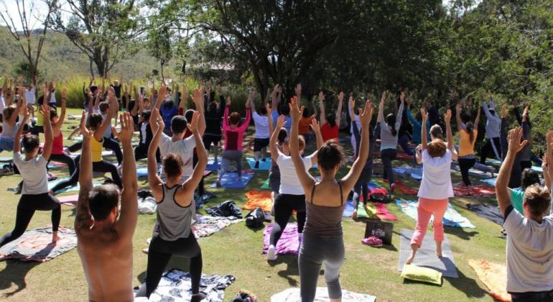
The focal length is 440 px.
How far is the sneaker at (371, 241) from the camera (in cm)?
706.6
